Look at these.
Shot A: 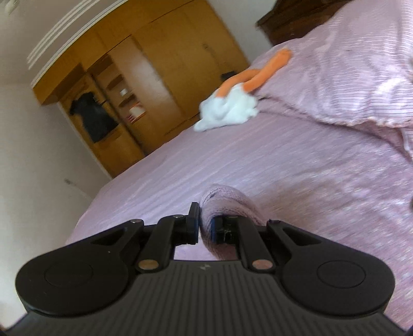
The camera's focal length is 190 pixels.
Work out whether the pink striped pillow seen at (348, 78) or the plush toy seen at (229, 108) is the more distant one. the plush toy
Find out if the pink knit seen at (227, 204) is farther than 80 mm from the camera yes
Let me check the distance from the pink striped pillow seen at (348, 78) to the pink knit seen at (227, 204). about 441 mm
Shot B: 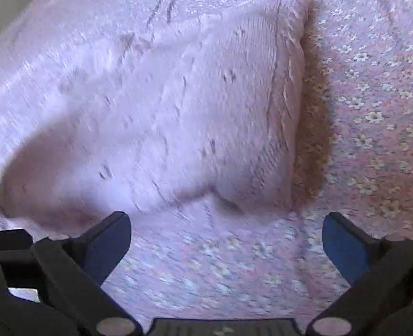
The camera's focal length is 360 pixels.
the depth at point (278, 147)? about 178 mm
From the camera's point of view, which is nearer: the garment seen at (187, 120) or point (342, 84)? the garment seen at (187, 120)
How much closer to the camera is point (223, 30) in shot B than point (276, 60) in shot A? 554 mm
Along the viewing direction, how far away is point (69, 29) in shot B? about 598 mm
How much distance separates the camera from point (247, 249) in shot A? about 64 mm
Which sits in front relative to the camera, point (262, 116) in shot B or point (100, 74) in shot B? point (262, 116) in shot B
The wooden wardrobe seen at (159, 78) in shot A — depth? about 2476 mm
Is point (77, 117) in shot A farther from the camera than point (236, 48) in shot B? yes
